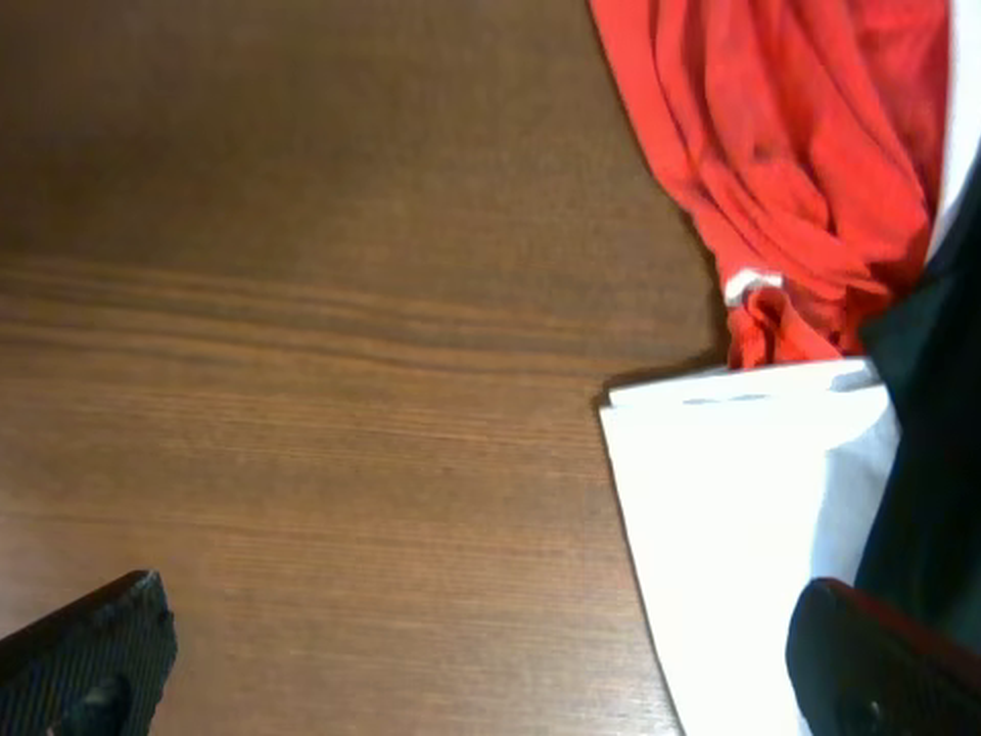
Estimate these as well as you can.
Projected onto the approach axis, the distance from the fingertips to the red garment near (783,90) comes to 23.1 centimeters.
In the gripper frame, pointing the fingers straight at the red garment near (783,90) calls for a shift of 12.7 centimeters to the right and 6.1 centimeters up.
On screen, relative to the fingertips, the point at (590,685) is lower.
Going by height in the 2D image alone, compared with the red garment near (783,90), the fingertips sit lower.
